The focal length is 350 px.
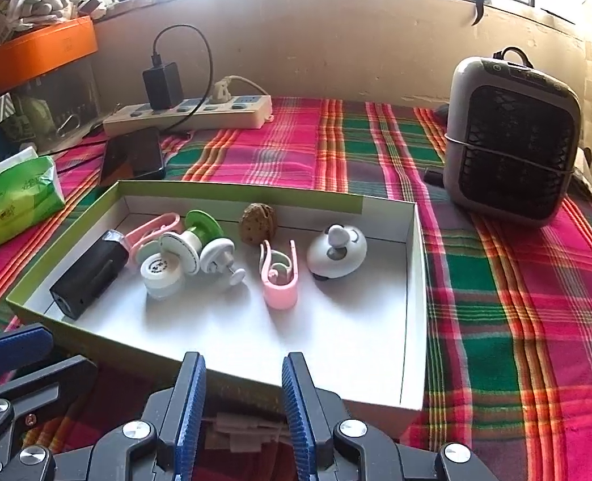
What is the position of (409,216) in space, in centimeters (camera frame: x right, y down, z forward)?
(7.9, -1.8, 23.3)

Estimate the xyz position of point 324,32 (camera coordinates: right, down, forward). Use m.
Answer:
(0.057, -0.336, 0.494)

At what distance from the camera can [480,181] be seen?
258 millimetres

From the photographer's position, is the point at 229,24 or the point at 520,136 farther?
the point at 229,24

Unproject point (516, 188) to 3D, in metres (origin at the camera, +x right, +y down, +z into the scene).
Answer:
(0.184, -0.047, 0.246)

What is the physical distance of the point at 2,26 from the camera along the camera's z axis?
0.326m

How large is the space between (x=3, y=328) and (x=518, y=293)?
0.381 meters

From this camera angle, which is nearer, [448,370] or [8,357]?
[8,357]

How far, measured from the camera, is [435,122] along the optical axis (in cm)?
46.4

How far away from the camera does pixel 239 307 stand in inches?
8.11

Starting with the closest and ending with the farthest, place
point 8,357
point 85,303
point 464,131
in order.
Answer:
point 8,357 < point 85,303 < point 464,131

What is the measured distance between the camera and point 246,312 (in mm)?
203

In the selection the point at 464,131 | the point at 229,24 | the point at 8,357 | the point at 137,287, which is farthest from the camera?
the point at 229,24

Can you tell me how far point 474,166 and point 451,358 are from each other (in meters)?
0.159

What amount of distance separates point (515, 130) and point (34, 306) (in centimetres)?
37.5

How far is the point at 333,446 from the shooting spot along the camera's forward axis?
7.3 centimetres

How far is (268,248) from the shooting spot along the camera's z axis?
0.221m

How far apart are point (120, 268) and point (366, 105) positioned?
43.3cm

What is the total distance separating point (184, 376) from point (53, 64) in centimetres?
57.1

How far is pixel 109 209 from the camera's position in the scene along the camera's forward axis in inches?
10.33

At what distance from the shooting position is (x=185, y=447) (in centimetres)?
7.0

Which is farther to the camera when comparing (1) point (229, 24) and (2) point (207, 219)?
(1) point (229, 24)

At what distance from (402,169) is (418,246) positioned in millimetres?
167
